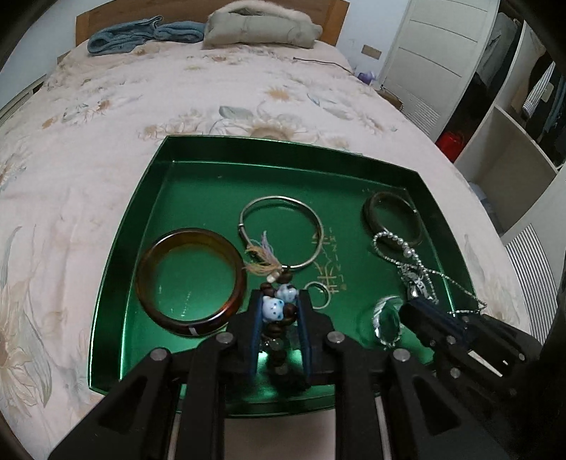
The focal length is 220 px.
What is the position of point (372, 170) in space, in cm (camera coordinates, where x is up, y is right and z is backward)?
(7.2, 10.7, -23.8)

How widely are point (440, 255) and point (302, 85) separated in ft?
1.594

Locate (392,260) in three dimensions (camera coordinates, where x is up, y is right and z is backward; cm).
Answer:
(-2.7, 10.1, -18.3)

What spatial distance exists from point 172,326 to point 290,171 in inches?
7.26

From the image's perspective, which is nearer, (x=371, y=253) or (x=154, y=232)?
(x=154, y=232)

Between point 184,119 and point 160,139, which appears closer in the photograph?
point 160,139

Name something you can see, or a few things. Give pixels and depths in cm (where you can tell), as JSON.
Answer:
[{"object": "thin silver bangle", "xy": [282, 233]}, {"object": "amber bangle", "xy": [190, 279]}, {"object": "floral bedspread", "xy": [104, 123]}, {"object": "beaded bracelet", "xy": [277, 308]}, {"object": "green tray", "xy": [147, 197], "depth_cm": 15.4}, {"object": "blue garment", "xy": [140, 34]}]

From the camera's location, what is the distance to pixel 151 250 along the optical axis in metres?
0.130

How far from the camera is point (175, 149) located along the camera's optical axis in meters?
0.192

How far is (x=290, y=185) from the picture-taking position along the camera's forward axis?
0.701ft

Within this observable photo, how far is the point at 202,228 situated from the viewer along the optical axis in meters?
0.150

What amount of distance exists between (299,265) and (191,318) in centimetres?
8.3

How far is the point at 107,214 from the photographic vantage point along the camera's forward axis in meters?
0.146

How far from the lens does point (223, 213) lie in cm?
17.7

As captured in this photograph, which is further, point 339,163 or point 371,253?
point 339,163

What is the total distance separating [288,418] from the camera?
0.096 metres

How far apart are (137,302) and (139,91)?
445 millimetres

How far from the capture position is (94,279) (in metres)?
0.113
